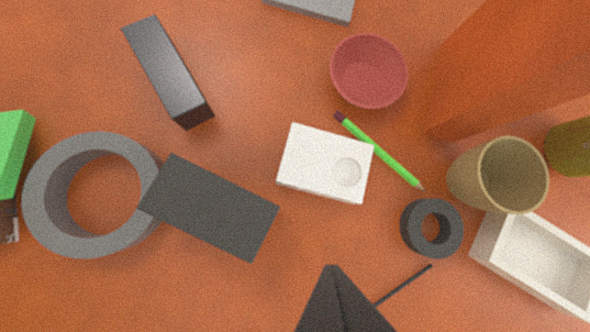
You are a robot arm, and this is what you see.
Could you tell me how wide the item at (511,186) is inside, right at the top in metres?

~0.07 m.

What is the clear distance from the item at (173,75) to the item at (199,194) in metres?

~0.04 m.

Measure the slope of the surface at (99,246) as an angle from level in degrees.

~0 degrees.

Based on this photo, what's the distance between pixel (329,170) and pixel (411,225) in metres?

~0.10 m.

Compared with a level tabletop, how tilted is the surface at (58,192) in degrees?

~90 degrees.

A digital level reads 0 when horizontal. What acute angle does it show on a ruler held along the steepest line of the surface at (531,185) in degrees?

~86 degrees.

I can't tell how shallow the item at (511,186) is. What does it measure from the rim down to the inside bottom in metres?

~0.05 m.

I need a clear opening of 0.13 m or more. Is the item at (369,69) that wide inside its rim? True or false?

False.

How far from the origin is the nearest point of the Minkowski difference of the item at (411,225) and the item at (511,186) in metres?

~0.01 m.

